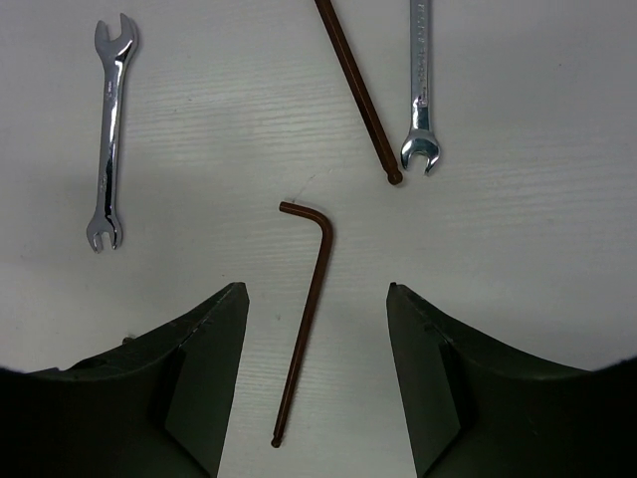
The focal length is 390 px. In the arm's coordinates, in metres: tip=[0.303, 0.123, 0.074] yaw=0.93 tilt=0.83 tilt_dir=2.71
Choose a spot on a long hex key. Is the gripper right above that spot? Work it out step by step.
Long hex key: at (358, 90)
Going straight down, the gripper lands at: (347, 268)
Offset right in the picture ~ 0.007 m
Offset up in the picture ~ 0.095 m
Picture right, in the arm's axes = (cos(yaw), sin(yaw)) = (cos(0.93), sin(0.93)) = (0.598, 0.802)
Picture up, in the arm's axes = (-sin(yaw), cos(yaw)) = (-0.802, 0.598)
Move = offset right * picture right + offset up * picture up = 0.007 * (0.598, 0.802) + 0.095 * (-0.802, 0.598) = (-0.072, 0.062) m
New position = tip + move = (0.303, 0.123) + (-0.072, 0.062) = (0.231, 0.185) m
Length of the move = sqrt((-0.072)**2 + 0.062**2) = 0.095 m
Lined up (within 0.02 m)? 0.095 >= 0.02, so no
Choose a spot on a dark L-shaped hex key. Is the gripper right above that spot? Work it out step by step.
Dark L-shaped hex key: at (311, 319)
Going straight down, the gripper lands at: (347, 268)
Offset right in the picture ~ -0.021 m
Offset up in the picture ~ -0.029 m
Picture right, in the arm's axes = (cos(yaw), sin(yaw)) = (cos(0.93), sin(0.93)) = (0.598, 0.802)
Picture up, in the arm's axes = (-sin(yaw), cos(yaw)) = (-0.802, 0.598)
Move = offset right * picture right + offset up * picture up = -0.021 * (0.598, 0.802) + (-0.029) * (-0.802, 0.598) = (0.011, -0.034) m
New position = tip + move = (0.303, 0.123) + (0.011, -0.034) = (0.314, 0.089) m
Length of the move = sqrt(0.011**2 + (-0.034)**2) = 0.036 m
Lined up (within 0.02 m)? 0.036 >= 0.02, so no
